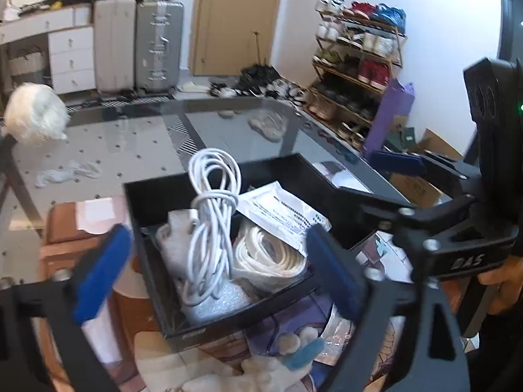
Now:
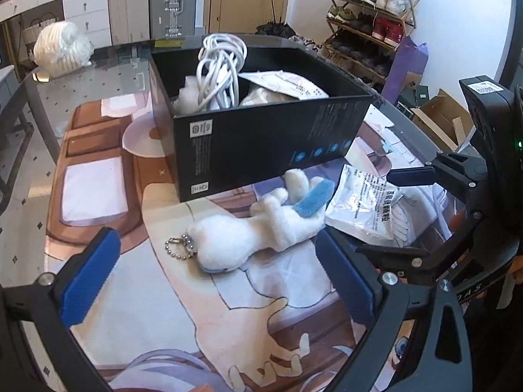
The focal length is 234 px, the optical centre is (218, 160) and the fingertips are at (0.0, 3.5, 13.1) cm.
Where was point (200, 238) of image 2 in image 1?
out of view
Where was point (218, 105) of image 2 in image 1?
[212, 301]
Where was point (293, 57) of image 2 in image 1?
[290, 166]
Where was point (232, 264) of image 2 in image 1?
out of view
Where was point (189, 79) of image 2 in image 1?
[174, 217]
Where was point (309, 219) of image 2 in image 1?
[298, 370]
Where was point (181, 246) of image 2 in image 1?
out of view
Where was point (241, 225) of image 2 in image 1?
[234, 389]
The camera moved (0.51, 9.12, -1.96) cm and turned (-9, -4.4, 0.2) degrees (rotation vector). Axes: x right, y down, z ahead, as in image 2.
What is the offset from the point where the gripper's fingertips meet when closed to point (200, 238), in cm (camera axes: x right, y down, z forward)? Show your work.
Match in image 1: out of view, so can't triangulate
Depth: about 13.1 cm
Right of the camera: about -1.1 cm
Down from the camera: about 4.5 cm
From the fingertips = (right, down, depth) - fingertips = (-1.1, 4.5, 13.1) - (0.0, 3.5, 13.1) = (-1.1, 1.0, 0.0) cm
Between the fingers? maybe
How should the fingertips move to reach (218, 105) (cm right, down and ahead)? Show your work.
Match in image 1: (212, 301)
Lens distortion: too large to triangulate
Depth: about 14.6 cm
Right of the camera = (x - centre x) * depth / focal length = (218 - 218) * 14.6 / 234 = 0.0 cm
Down from the camera = (y - centre y) * depth / focal length = (105 - 160) * 14.6 / 234 = -3.4 cm
From the fingertips = (right, down, depth) - fingertips = (0.0, -3.4, 14.6) - (0.0, 3.5, 13.1) = (0.0, -6.9, 1.5) cm
Between the fingers? no
